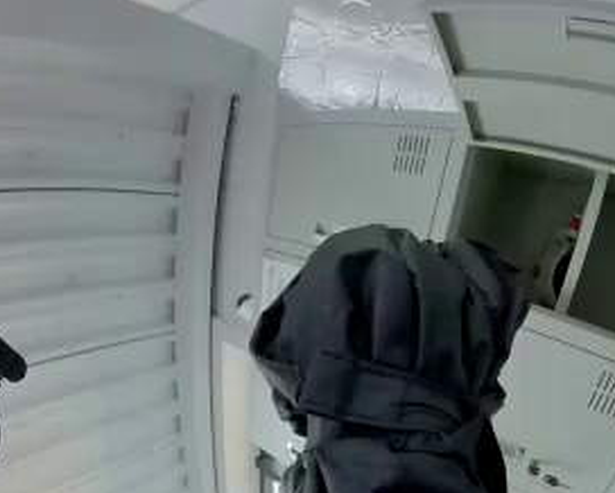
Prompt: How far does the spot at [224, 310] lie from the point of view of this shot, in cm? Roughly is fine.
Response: about 177 centimetres

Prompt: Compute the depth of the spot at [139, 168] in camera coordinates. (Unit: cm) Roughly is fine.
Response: about 163 centimetres

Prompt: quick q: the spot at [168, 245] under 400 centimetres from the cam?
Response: yes

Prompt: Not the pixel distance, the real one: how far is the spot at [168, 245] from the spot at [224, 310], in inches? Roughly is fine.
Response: about 17 inches

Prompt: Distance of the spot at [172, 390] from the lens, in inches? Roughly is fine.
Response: about 74 inches

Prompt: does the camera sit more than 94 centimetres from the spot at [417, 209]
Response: no

